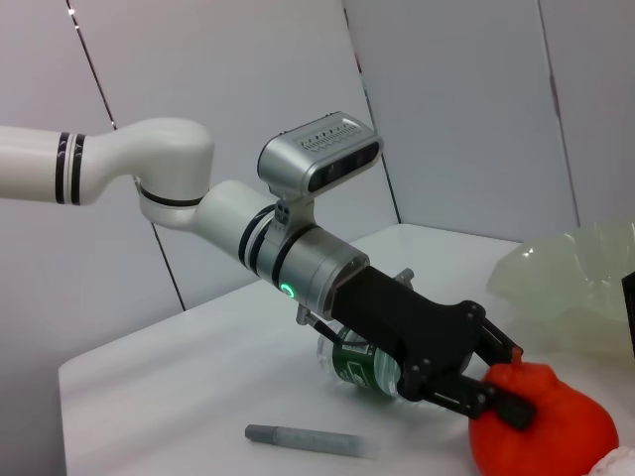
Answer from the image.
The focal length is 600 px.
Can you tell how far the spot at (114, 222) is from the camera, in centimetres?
About 89.4 centimetres.

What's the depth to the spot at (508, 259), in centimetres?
About 61.5 centimetres.

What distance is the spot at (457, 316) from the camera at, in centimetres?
About 40.8 centimetres.

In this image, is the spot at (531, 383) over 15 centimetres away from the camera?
Yes.

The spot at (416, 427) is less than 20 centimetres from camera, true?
No.

